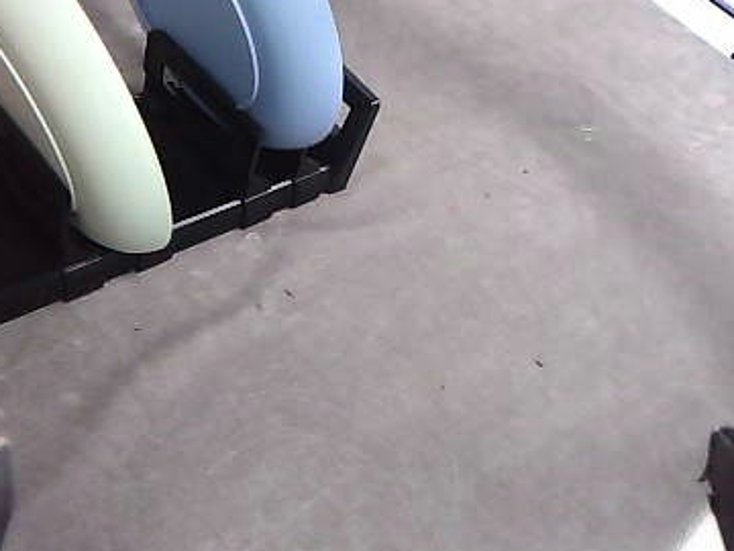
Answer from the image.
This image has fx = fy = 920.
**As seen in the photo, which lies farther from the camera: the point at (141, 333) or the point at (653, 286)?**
The point at (653, 286)

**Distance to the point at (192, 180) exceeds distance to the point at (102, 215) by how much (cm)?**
15.0 cm

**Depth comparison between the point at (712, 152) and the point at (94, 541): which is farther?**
The point at (712, 152)

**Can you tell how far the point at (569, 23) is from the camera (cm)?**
89.6 cm

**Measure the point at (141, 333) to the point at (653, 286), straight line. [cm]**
37.3 cm

